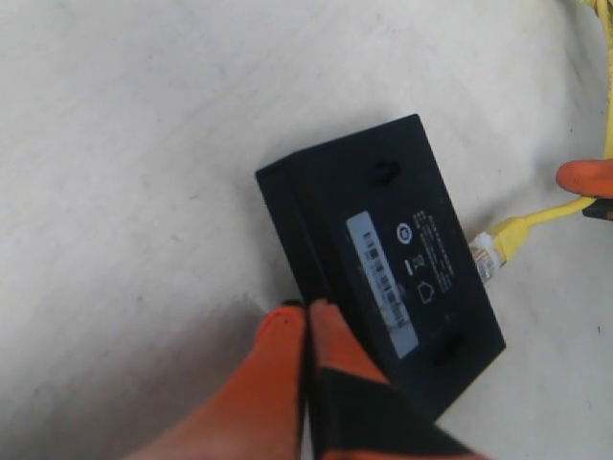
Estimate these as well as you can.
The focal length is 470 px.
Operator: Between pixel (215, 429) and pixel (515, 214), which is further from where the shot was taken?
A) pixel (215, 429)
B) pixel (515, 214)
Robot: B
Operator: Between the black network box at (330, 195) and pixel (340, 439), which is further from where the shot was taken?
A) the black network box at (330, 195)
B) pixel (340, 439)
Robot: A
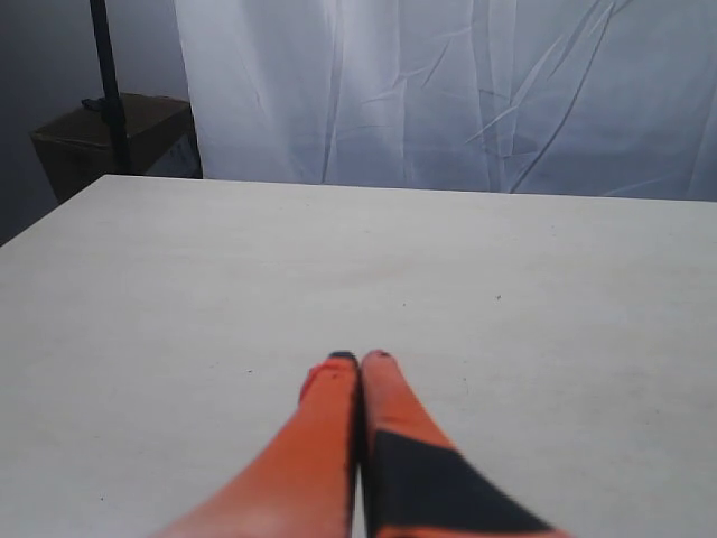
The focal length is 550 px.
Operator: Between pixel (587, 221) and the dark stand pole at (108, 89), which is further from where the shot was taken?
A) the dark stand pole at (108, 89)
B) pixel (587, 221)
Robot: A
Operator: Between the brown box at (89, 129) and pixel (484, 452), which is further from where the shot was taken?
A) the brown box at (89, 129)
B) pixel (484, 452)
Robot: A
